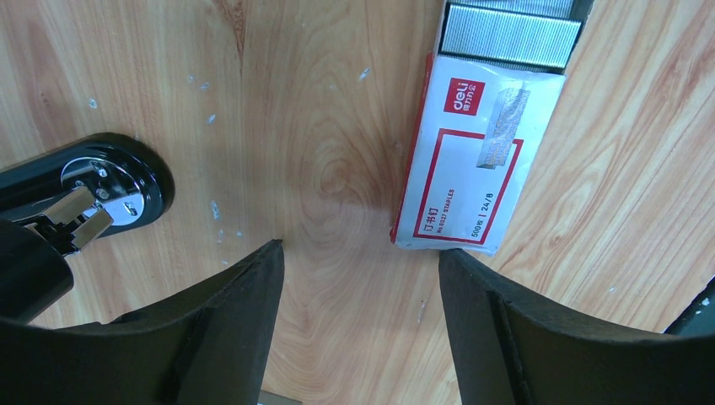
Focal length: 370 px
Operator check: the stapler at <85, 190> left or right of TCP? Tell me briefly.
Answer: Left, as far as I can tell.
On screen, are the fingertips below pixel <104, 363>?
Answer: No.
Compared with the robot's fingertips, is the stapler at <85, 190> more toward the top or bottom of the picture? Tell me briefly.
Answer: The stapler at <85, 190> is closer to the top edge than the robot's fingertips.
